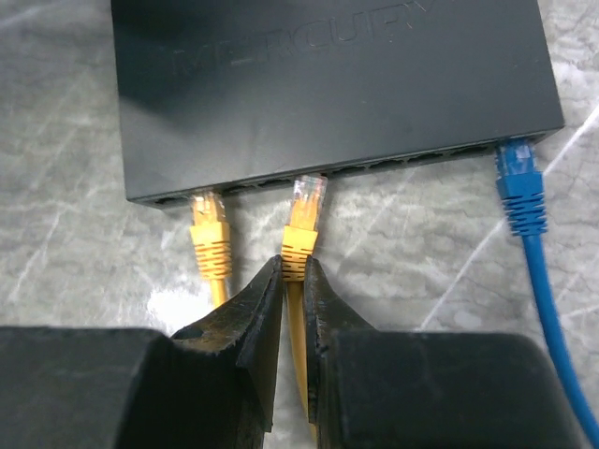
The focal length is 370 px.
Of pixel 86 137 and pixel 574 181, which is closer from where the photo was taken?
pixel 574 181

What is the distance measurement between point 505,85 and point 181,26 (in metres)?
0.122

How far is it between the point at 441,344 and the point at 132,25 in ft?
0.542

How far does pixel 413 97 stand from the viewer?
0.128 metres

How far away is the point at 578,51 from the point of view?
14.7 cm

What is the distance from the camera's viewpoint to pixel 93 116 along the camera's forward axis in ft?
0.568

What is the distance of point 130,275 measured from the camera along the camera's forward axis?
0.534 ft

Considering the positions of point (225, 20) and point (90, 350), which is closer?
point (90, 350)

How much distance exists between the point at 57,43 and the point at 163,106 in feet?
0.294

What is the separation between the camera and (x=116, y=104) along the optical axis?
0.172 metres

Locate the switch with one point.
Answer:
(328, 83)

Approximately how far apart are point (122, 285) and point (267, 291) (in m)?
0.092

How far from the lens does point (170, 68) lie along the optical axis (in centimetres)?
14.1

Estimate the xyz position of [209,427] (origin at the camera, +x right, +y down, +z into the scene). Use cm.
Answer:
(-1.3, 2.7, 4.7)

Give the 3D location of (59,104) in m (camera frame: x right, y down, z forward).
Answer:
(-0.119, -0.057, 0.176)

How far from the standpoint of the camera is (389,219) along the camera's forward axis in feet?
0.494

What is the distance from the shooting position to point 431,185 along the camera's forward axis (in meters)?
0.150

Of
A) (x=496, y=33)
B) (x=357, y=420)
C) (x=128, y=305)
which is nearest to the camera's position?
(x=357, y=420)
